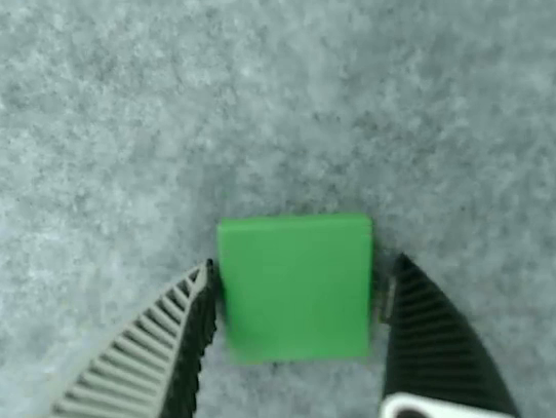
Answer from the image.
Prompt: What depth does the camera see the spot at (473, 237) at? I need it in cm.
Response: 12.9 centimetres.

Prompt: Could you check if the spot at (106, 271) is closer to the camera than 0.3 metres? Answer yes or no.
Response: Yes.

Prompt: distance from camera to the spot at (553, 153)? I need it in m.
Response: 0.123 metres.

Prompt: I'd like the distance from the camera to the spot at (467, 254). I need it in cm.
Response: 13.1 centimetres.

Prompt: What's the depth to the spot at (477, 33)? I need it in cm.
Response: 11.5 centimetres.

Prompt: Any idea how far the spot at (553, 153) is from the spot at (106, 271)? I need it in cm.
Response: 12.2 centimetres.

